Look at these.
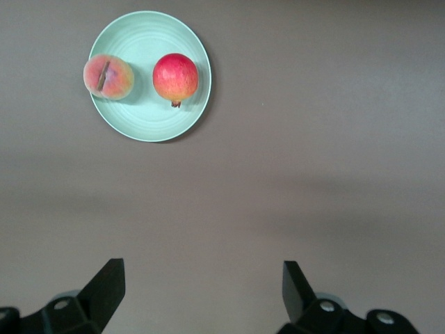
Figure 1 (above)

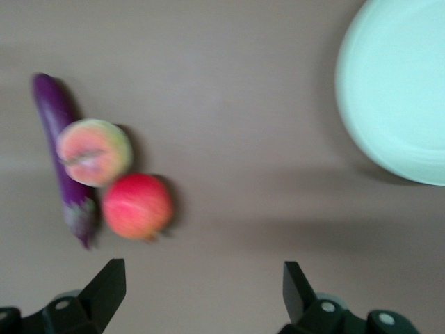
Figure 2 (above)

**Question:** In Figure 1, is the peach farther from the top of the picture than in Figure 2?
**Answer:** No

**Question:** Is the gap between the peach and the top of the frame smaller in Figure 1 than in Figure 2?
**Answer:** Yes

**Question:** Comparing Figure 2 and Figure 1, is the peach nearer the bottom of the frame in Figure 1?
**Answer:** No

